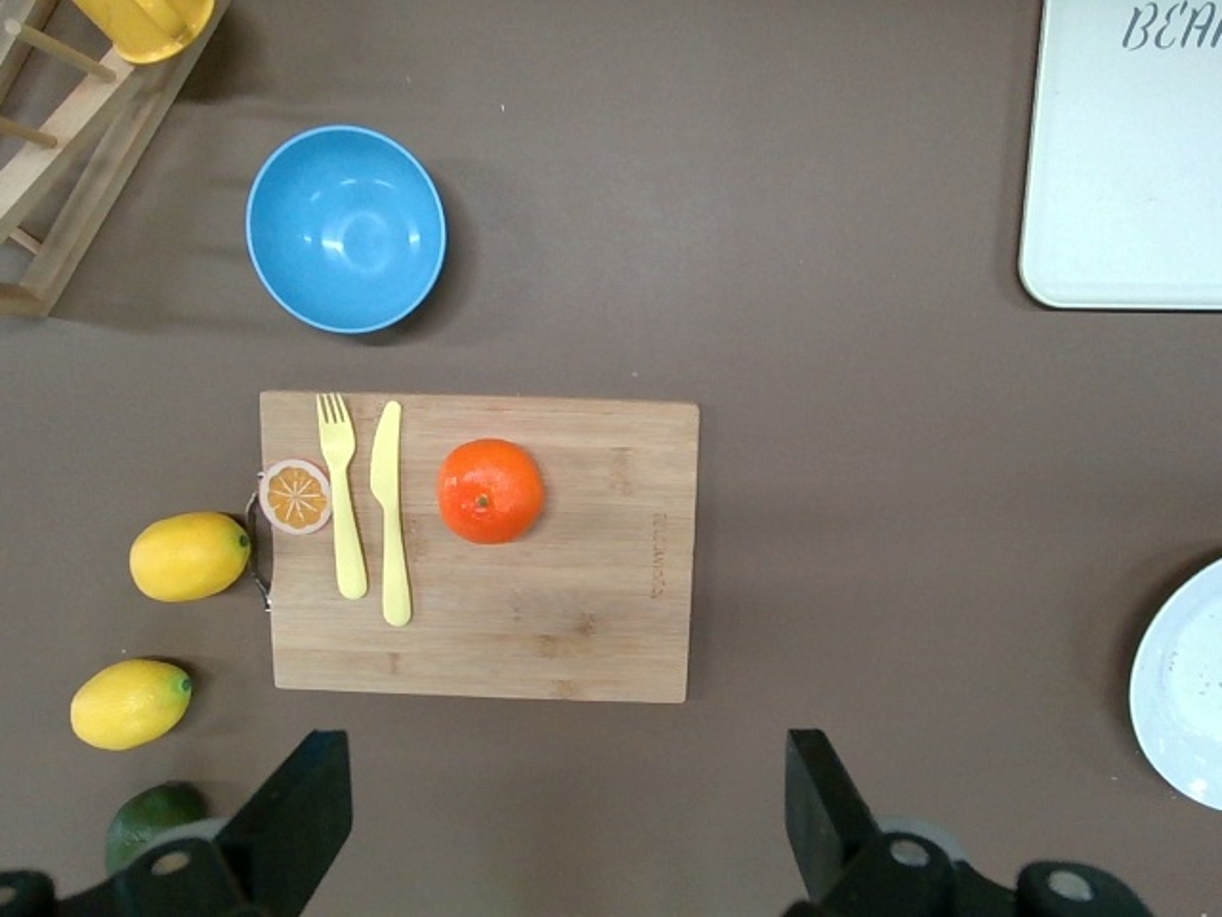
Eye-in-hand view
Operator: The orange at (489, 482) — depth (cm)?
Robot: Roughly 50.7 cm from the viewpoint.
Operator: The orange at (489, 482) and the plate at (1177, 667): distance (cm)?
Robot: Estimated: 56.0 cm.
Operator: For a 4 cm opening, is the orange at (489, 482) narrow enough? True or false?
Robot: false
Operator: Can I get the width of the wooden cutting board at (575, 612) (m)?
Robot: I'd say 0.324 m.
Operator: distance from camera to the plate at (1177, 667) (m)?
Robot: Its depth is about 0.585 m.
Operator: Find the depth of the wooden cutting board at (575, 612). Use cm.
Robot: The camera is 58.2 cm from the wooden cutting board at (575, 612).
